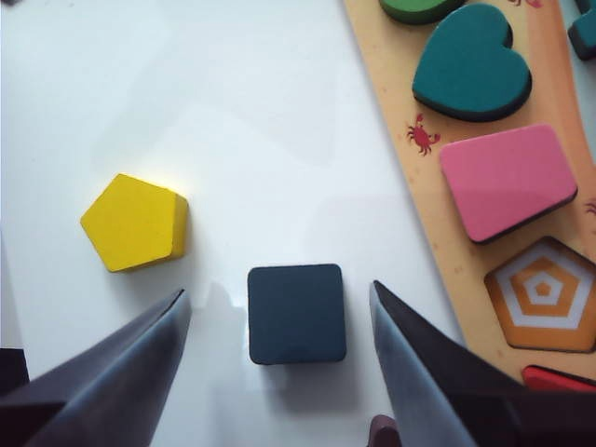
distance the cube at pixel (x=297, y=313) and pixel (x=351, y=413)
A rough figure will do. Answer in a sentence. Going straight from the cube at pixel (x=297, y=313) to pixel (x=351, y=413) covers 42 mm.
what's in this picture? A gripper is positioned around a dark block on a white surface, with a yellow block and a wooden shape puzzle nearby.
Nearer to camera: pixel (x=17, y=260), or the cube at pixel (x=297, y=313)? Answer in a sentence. Of pixel (x=17, y=260) and the cube at pixel (x=297, y=313), the camera is closer to the cube at pixel (x=297, y=313).
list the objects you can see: gripper fingers, loose blocks, wooden shape puzzle board
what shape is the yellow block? The yellow block is a pentagon.
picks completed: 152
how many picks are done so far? 152 picks
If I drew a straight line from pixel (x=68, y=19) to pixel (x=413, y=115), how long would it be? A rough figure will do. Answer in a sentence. The direct distance between pixel (x=68, y=19) and pixel (x=413, y=115) works out to 148 mm.
